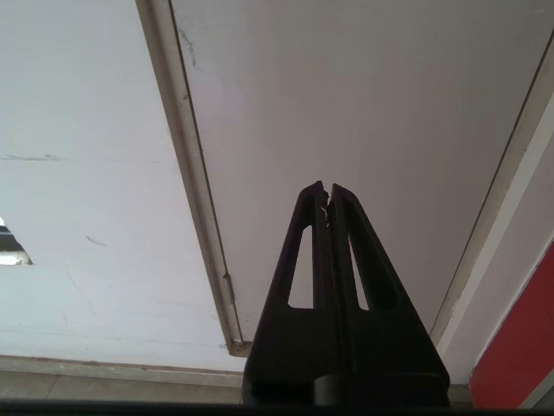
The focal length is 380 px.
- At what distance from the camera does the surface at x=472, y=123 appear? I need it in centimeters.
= 56.6
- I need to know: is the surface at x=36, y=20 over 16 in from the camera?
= Yes.
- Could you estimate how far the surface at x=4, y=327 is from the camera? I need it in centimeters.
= 109.2
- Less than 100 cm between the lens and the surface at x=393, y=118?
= Yes.
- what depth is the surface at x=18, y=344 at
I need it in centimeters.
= 115.3
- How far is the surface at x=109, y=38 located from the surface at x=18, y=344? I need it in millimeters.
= 1057
